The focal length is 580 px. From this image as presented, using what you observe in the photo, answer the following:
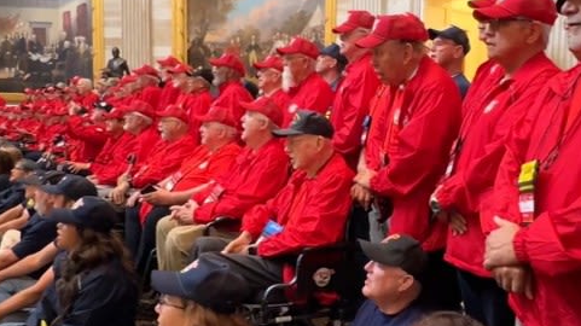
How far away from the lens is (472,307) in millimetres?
2557

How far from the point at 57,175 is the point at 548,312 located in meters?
5.34

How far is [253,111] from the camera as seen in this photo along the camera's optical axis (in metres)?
5.09

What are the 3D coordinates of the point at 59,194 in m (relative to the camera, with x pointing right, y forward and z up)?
(-1.84, 4.80, -0.26)

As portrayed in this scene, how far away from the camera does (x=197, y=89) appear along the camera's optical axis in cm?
809

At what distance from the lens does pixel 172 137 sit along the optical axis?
6.59 meters

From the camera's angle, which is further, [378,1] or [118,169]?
[378,1]

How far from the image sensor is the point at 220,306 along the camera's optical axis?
2372 millimetres

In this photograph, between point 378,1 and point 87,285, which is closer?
point 87,285

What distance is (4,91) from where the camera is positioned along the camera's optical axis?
18.5m

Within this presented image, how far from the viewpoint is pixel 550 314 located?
166 centimetres

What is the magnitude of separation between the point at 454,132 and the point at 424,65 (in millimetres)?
458

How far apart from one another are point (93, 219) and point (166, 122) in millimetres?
2876

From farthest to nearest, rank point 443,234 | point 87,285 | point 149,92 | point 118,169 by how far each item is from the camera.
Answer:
point 149,92 → point 118,169 → point 87,285 → point 443,234

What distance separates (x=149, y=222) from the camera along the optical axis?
18.6 feet

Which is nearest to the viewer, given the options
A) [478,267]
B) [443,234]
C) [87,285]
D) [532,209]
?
[532,209]

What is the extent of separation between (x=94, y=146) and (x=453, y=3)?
21.6 ft

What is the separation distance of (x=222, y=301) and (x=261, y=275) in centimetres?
146

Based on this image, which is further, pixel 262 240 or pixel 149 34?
pixel 149 34

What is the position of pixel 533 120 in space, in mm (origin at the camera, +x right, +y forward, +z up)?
(921, 2113, 163)

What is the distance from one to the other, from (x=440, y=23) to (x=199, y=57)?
26.9 feet

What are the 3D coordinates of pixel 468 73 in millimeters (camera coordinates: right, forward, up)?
(3050, 9646, 1543)

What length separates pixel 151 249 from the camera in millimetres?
5666
